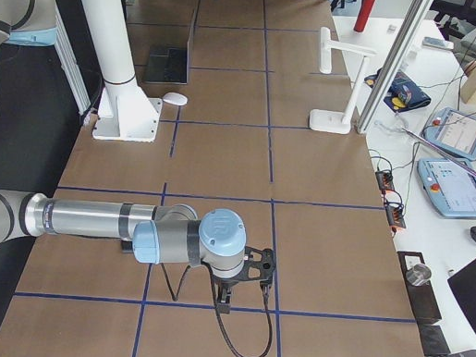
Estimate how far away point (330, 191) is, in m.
1.27
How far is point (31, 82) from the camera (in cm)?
119.4
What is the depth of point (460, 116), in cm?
167.3
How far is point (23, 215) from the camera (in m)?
0.71
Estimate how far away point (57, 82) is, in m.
1.39
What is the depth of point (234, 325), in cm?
98.6
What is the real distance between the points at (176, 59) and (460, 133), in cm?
159.5
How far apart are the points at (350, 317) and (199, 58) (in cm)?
141.1
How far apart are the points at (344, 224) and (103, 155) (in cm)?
94.6
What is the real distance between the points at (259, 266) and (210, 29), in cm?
169.6
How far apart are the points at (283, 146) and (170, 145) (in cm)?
46.3
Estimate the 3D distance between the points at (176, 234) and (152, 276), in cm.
53.9
